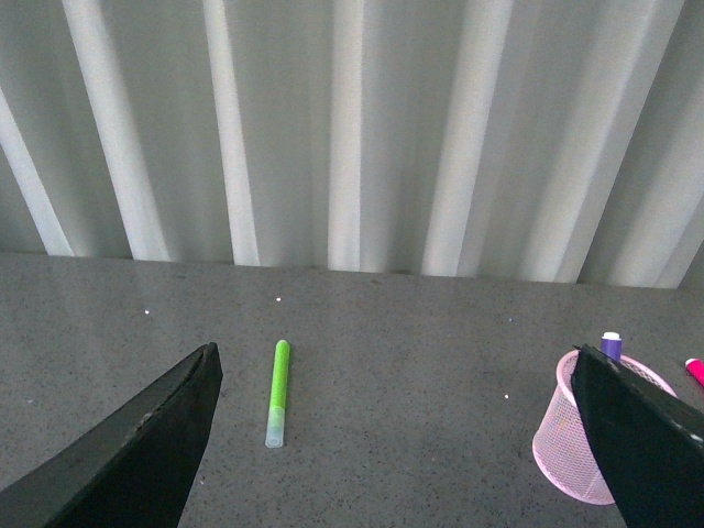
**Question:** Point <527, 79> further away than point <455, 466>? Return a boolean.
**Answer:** True

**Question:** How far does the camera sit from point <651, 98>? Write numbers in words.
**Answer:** Twenty-two inches.

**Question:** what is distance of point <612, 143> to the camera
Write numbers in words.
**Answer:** Twenty-two inches.

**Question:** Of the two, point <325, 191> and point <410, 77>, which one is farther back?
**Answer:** Point <325, 191>.

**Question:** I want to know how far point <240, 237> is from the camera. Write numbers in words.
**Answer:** Twenty-five inches.

